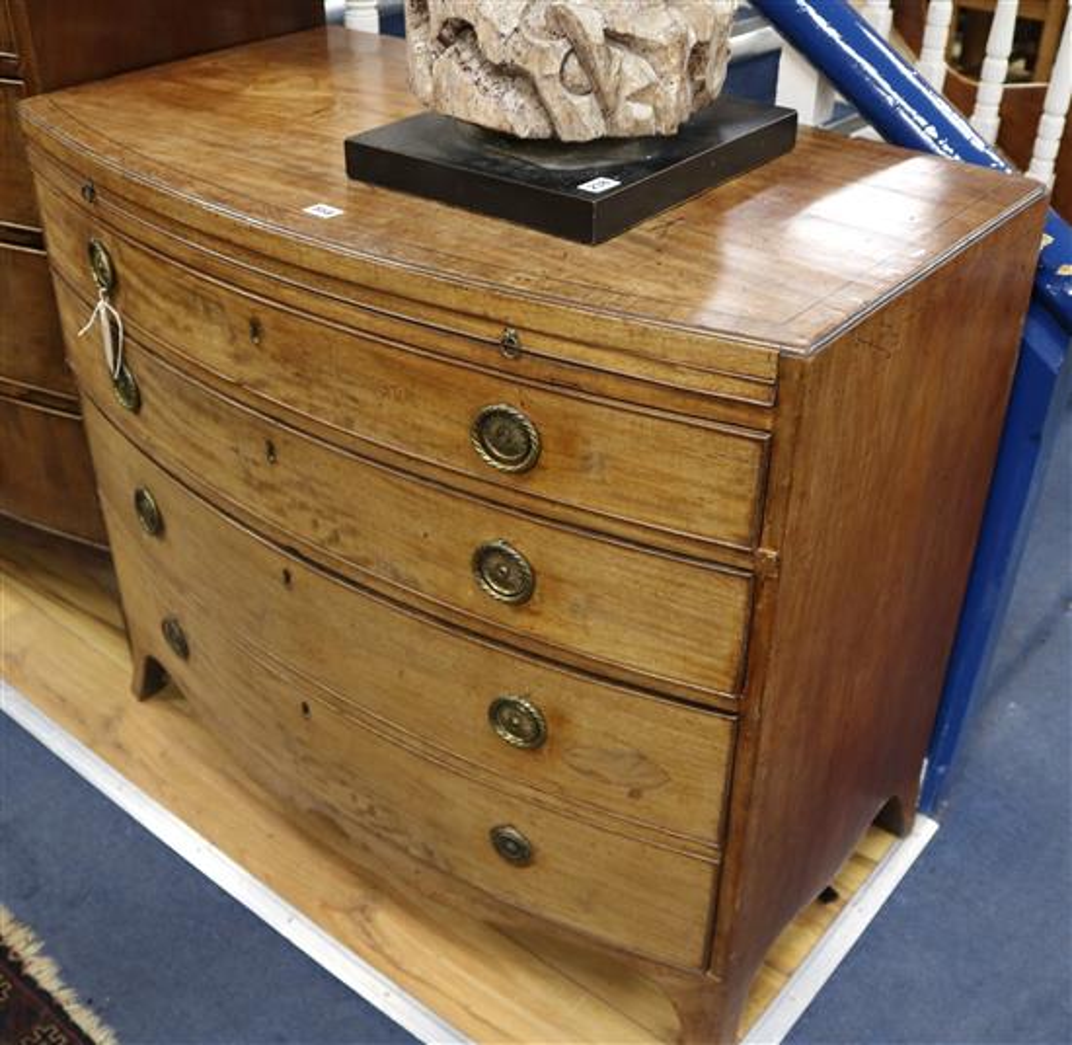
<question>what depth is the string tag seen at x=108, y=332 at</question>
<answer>approx. 2.07 m</answer>
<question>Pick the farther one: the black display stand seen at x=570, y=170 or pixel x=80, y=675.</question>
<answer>pixel x=80, y=675</answer>
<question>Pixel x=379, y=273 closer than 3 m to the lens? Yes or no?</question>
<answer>yes</answer>
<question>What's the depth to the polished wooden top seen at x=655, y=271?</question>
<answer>approx. 1.66 m</answer>
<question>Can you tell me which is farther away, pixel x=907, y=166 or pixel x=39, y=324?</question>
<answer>pixel x=39, y=324</answer>
